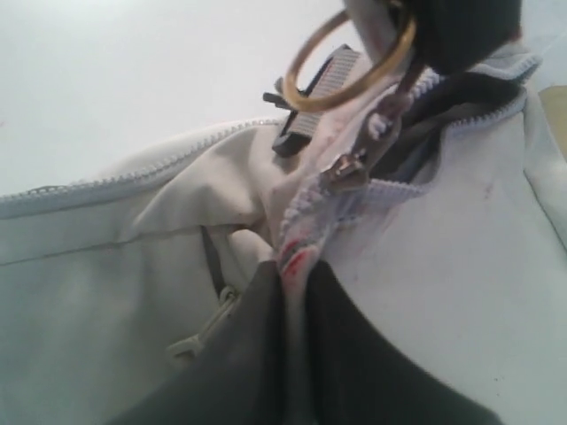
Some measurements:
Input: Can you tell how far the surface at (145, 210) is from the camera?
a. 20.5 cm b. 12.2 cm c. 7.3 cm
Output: a. 20.5 cm
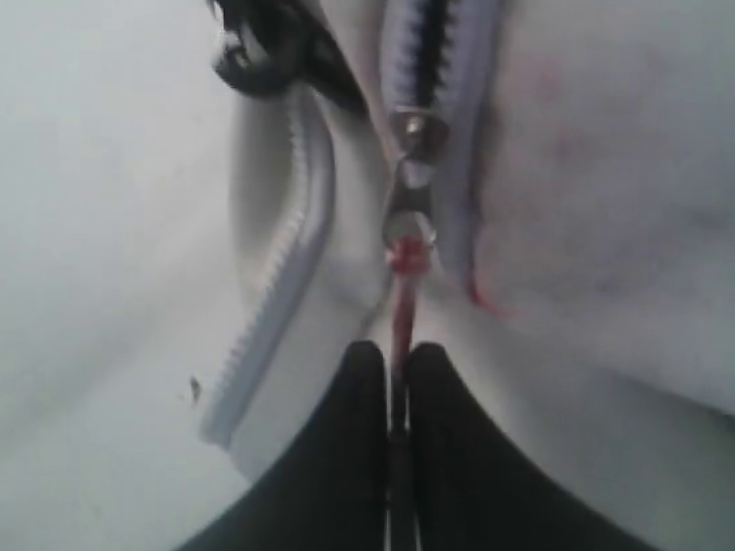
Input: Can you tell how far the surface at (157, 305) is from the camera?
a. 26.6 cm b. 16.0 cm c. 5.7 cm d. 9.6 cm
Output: a. 26.6 cm
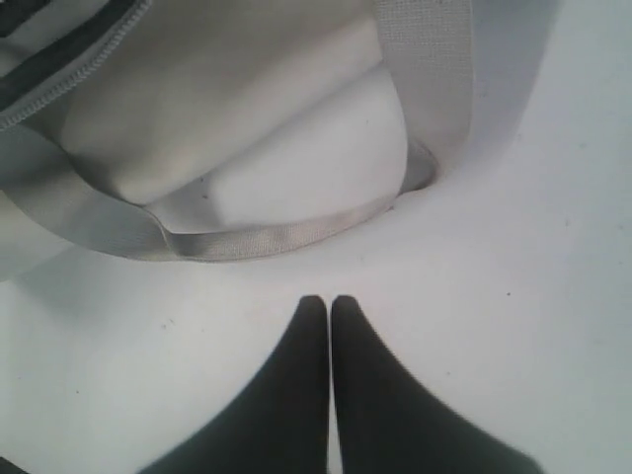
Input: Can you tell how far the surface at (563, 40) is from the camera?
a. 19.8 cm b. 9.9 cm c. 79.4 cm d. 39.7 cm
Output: a. 19.8 cm
